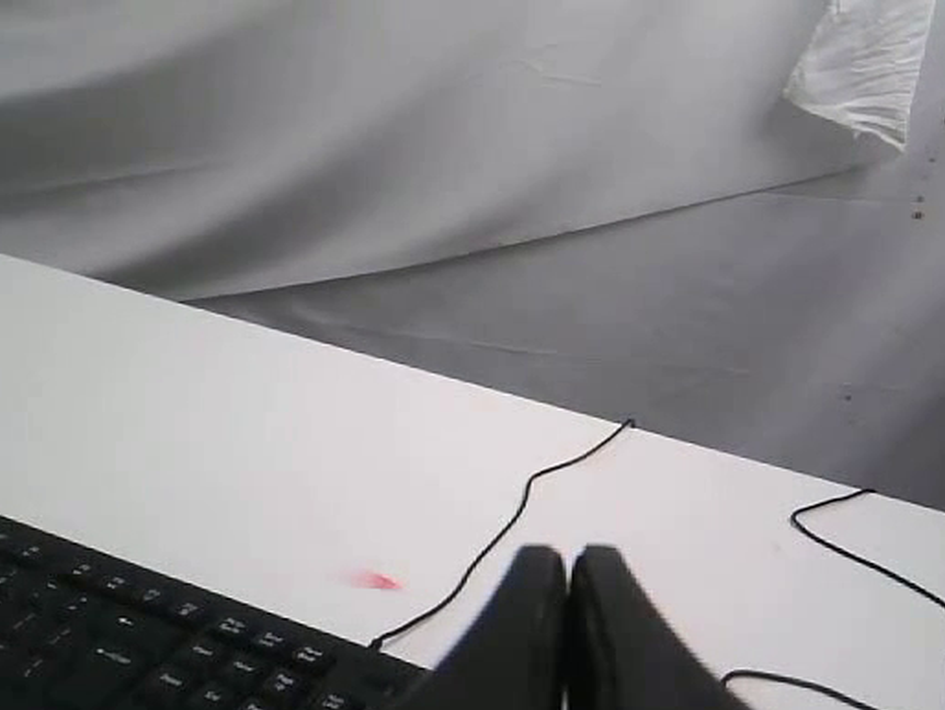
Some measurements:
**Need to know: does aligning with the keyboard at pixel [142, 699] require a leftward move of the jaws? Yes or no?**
yes

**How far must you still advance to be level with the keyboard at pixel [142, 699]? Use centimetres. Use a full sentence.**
Moving straight along its axis, the tool tip reaches the level of the keyboard at pixel [142, 699] after 19.0 cm.

